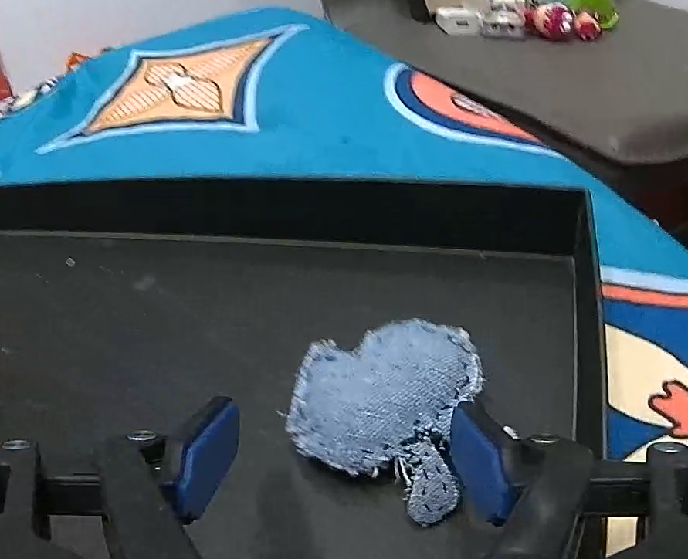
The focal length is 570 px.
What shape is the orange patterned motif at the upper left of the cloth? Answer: A diamond with inward-curving sides
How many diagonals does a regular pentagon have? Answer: A regular pentagon has five diagonals.
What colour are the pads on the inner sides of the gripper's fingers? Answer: Dark blue
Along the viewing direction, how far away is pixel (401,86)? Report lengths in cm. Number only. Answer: 36.1
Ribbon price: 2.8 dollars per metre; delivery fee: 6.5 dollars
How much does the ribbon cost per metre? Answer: The ribbon costs 2.8 dollars per metre.
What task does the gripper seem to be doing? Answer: It seems to be picking up or placing a small stuffed fabric item in a tray.
